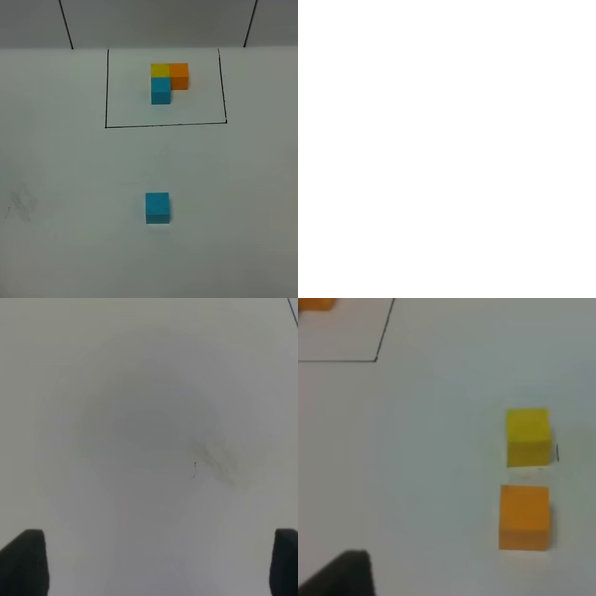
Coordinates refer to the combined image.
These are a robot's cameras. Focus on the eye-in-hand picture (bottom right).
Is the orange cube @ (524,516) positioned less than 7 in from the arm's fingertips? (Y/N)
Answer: N.
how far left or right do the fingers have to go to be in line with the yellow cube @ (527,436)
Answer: Right: 0.5 in.
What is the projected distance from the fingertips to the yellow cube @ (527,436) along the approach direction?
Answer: Around 11.0 in.
